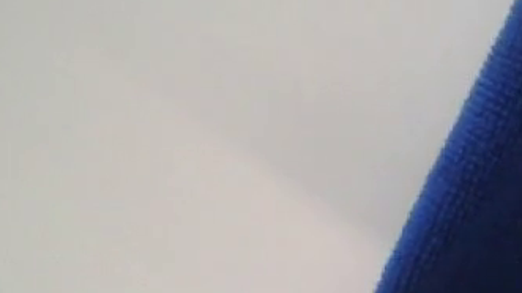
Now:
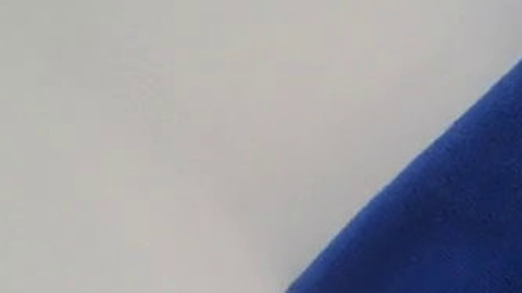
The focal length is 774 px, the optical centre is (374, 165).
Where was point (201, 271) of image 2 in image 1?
[283, 280]
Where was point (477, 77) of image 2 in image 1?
[481, 19]
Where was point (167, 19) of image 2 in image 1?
[209, 68]
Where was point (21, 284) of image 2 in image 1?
out of view
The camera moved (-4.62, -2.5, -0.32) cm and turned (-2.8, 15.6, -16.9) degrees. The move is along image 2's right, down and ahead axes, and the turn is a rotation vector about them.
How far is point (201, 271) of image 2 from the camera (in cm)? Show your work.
In image 1: (283, 280)
Lens distortion: small
Without the rotation = (283, 280) rotated by (2.8, -15.6, 16.9) degrees = (34, 183)
Disparity in x = 34 - 201 = -167 px
Pixels from centre = 34 - 374 = -340 px
Depth = (focal length · move right - pixels from centre · move ahead) / disparity = (774 · (-4.62) - (-340) · (-0.32)) / (-167) = (-3575.88 - 108.8) / (-167) = -3684.68 / (-167) = 22.1 cm
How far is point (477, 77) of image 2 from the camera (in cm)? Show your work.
In image 1: (481, 19)
Lens distortion: small
Without the rotation = (481, 19) rotated by (2.8, -15.6, 16.9) degrees = (316, -12)
Disparity in x = 316 - 477 = -161 px
Pixels from centre = 316 - 374 = -58 px
Depth = (focal length · move right - pixels from centre · move ahead) / disparity = (774 · (-4.62) - (-58) · (-0.32)) / (-161) = (-3575.88 - 18.56) / (-161) = -3594.44 / (-161) = 22.3 cm
